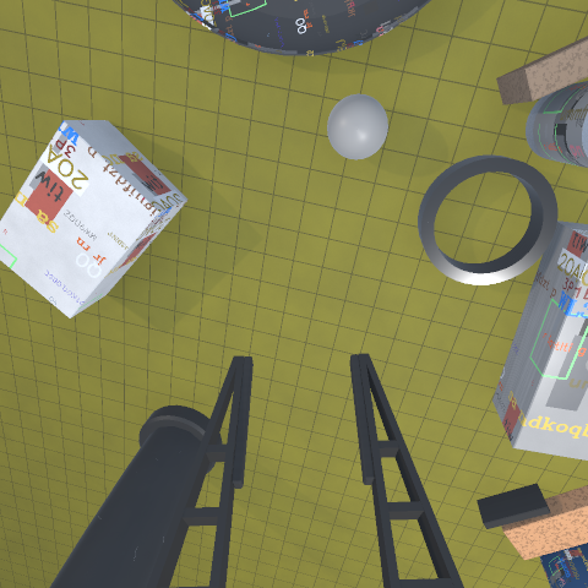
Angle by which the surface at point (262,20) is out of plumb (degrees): 67
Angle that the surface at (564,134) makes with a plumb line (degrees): 0
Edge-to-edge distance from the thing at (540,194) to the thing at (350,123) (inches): 2.0
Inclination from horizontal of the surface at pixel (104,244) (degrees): 0
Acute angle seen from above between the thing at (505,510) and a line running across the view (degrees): 33
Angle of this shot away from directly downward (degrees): 26
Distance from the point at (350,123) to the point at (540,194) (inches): 5.6
